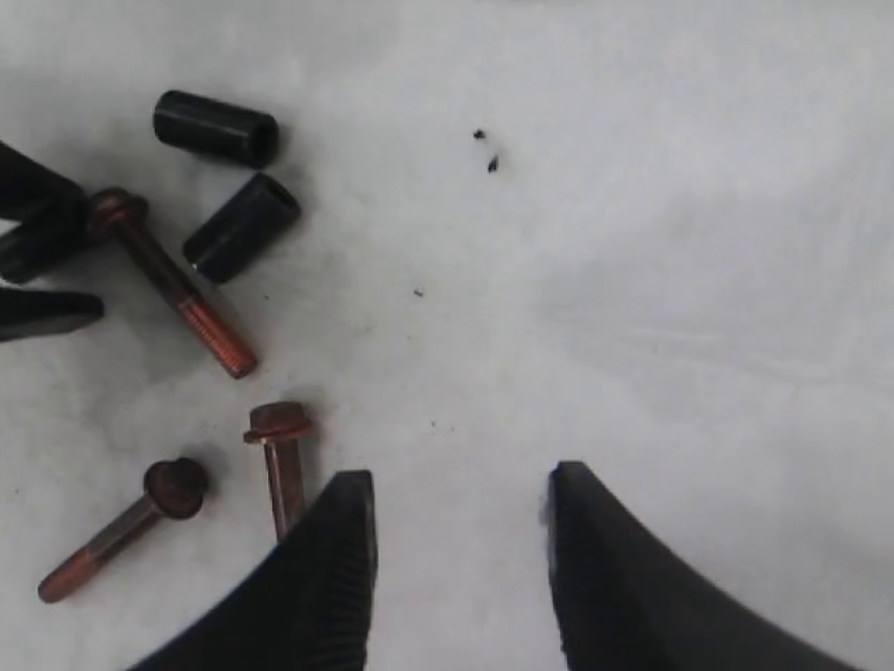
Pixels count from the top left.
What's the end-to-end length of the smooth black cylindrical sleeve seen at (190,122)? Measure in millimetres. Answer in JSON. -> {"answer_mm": 37}
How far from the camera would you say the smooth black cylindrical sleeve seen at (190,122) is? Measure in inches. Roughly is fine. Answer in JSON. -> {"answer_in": 8}
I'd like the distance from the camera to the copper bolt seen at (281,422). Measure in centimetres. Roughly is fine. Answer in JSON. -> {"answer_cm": 20}
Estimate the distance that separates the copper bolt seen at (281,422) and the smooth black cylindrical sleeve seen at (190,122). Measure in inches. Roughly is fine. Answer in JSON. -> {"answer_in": 4}
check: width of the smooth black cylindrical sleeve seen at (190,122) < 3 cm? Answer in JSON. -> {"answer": true}
